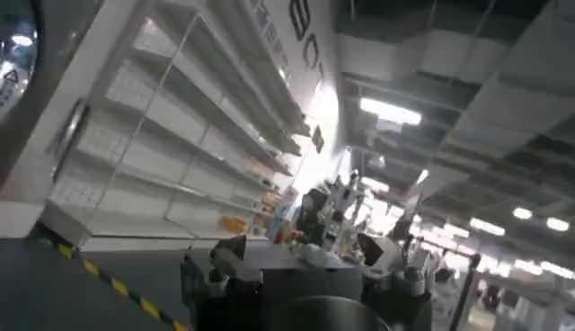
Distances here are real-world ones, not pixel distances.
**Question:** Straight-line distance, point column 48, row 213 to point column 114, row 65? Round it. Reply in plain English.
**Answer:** The real-world distance between point column 48, row 213 and point column 114, row 65 is approximately 0.9 m.

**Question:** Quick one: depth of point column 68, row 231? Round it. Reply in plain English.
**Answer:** Point column 68, row 231 is at a depth of 1.7 m.

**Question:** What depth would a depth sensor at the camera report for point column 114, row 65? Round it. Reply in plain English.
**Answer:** The distance between the lens and point column 114, row 65 is 1.7 m.

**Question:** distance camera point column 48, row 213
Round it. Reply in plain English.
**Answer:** Seen from the camera, point column 48, row 213 lies at a depth of 1.7 m.

